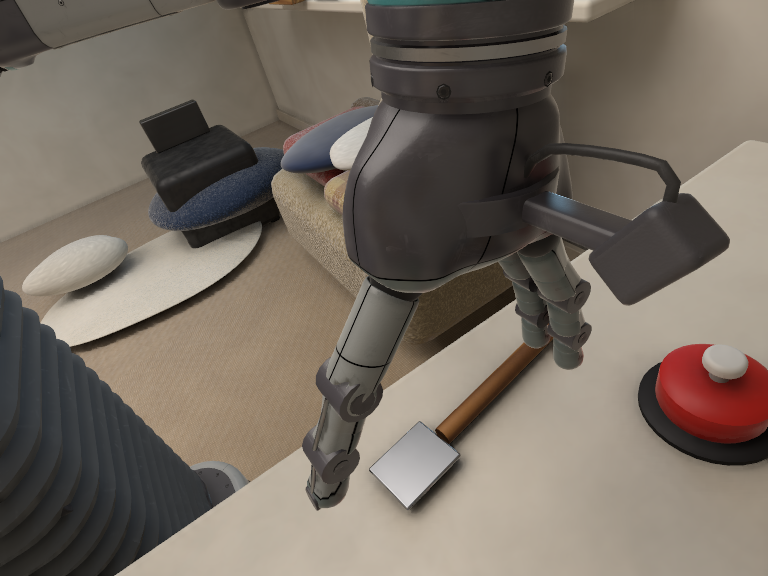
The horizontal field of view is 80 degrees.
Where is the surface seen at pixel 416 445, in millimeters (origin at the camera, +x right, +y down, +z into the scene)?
(29, 141, 411)

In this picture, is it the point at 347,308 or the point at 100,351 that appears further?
the point at 100,351

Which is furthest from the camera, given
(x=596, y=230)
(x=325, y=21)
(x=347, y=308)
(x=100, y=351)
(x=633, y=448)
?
(x=325, y=21)

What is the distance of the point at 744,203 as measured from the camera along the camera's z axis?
571mm

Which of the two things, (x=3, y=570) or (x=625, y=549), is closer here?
(x=625, y=549)

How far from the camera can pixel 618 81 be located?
4.003 ft

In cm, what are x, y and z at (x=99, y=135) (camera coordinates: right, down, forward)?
(-198.5, -106.4, 321.2)

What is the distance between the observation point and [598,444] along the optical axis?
1.272ft

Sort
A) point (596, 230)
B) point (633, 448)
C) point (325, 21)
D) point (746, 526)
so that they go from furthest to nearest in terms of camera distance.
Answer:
point (325, 21) → point (633, 448) → point (746, 526) → point (596, 230)

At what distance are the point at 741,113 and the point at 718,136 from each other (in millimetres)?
71

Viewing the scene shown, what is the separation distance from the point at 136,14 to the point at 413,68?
37.6 centimetres

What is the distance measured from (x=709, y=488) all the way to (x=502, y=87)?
1.207 ft

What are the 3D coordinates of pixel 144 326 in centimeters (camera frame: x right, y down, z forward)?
(-106.8, 17.2, 205.3)

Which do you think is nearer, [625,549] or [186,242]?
[625,549]

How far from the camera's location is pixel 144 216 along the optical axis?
296.5cm

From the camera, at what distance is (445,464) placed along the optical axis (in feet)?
1.28

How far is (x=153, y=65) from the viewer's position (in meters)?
3.20

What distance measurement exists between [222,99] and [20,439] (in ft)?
11.53

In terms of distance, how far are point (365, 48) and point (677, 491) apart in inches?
89.49

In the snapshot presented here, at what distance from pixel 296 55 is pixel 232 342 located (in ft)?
6.61

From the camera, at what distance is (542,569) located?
12.98 inches

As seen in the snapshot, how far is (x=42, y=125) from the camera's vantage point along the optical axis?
3.02 meters

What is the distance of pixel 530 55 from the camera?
0.402 feet
